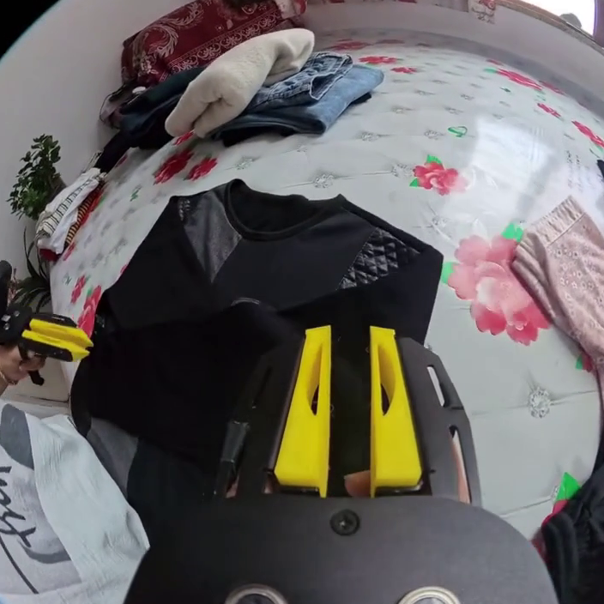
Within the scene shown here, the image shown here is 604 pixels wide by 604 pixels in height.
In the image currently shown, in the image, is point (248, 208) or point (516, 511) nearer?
point (516, 511)

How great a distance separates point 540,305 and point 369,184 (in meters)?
0.28

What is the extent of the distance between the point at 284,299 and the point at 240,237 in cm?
12.7

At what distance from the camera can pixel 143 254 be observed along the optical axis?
1.222ft

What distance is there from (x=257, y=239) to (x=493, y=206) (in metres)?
0.34

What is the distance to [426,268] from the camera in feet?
0.77

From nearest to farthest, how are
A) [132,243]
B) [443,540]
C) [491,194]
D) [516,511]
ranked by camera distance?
[443,540] → [516,511] → [491,194] → [132,243]

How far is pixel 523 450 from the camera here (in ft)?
0.47

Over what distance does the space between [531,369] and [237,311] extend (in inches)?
13.07

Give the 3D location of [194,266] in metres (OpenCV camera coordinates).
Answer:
(-0.152, -0.052, 0.324)

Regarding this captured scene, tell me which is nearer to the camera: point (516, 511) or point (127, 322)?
point (516, 511)

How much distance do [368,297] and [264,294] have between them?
0.387 ft

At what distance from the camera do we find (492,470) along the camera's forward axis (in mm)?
147

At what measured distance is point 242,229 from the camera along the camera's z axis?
33.6 centimetres

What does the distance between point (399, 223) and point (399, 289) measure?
10.5 cm

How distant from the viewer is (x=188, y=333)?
275 mm

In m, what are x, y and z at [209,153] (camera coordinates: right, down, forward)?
(-0.234, -0.368, 0.520)

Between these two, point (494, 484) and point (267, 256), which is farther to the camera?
point (267, 256)

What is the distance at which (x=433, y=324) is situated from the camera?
225mm

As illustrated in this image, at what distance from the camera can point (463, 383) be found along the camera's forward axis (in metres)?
0.19

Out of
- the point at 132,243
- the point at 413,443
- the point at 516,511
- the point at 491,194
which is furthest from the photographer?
the point at 132,243

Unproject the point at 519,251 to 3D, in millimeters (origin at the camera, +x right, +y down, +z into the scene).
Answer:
(256, -71, 210)

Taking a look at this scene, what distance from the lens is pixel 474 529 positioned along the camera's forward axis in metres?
0.03
